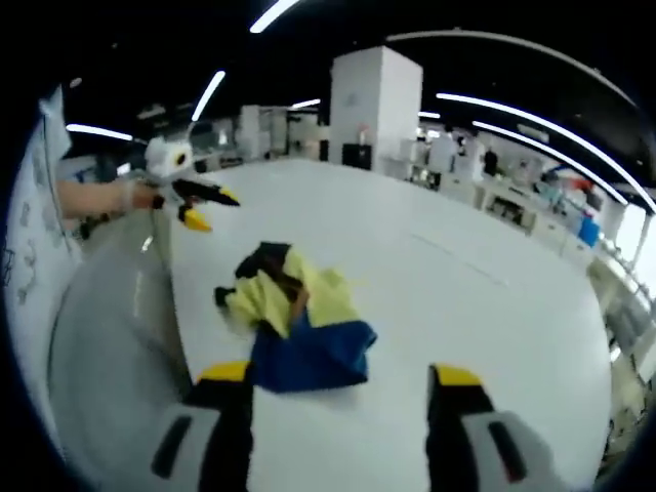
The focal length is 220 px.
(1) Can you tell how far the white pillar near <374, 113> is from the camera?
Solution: Roughly 2322 mm.
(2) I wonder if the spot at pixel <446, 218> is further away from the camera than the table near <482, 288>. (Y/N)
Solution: Y
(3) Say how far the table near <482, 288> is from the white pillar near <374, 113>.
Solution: Roughly 2855 mm.
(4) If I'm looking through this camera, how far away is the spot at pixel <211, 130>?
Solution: Approximately 4154 mm.
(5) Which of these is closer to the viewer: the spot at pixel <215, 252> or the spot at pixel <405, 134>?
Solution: Pretty sure it's the spot at pixel <215, 252>.
